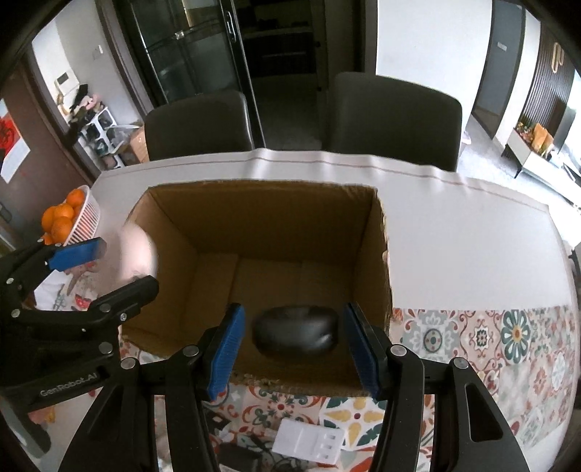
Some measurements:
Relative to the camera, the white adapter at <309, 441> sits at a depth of 183 millimetres.
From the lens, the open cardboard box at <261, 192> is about 185 millimetres away.
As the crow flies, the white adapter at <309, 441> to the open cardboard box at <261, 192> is 267 millimetres.
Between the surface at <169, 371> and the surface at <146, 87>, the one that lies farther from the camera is the surface at <146, 87>.
